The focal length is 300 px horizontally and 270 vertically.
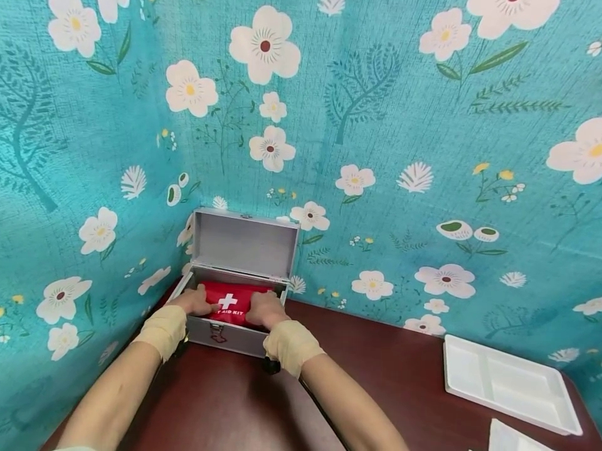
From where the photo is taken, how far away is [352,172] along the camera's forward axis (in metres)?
0.57

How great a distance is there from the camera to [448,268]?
0.65 m

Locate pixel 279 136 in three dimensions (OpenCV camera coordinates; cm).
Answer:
(-4.1, -18.4, 55.2)

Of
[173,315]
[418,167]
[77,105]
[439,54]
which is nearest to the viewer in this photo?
[77,105]

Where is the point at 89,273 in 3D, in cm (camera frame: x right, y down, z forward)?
(-31.9, 8.1, 42.2)

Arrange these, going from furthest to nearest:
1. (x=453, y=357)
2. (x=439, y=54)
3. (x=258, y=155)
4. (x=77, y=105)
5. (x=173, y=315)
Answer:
(x=453, y=357), (x=258, y=155), (x=173, y=315), (x=439, y=54), (x=77, y=105)

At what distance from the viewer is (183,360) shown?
2.033 ft

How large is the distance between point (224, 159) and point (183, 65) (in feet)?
0.66

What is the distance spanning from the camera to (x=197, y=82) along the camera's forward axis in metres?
0.50

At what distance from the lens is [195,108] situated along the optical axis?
53.4cm

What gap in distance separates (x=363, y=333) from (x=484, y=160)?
1.943 feet

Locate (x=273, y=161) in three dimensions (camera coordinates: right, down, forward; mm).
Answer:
(-55, -143, 590)

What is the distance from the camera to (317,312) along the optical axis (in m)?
0.86

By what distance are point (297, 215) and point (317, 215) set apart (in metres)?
0.05

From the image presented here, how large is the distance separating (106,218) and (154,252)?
19.7cm

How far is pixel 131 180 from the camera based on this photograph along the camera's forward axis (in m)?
0.43

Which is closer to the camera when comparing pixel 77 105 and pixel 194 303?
pixel 77 105

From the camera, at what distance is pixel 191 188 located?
646 millimetres

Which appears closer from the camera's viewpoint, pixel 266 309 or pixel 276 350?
pixel 276 350

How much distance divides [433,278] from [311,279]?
27.9 centimetres

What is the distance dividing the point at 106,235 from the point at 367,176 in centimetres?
44.8

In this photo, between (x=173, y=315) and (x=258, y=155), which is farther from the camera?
(x=258, y=155)

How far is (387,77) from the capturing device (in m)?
0.46
